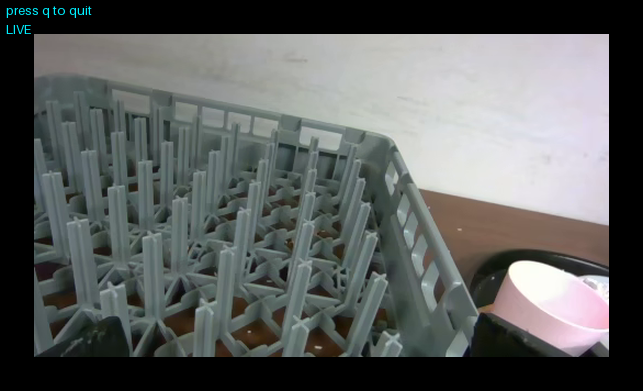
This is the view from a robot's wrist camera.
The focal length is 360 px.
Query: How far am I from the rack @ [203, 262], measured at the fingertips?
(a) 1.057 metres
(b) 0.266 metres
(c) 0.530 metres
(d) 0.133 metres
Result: b
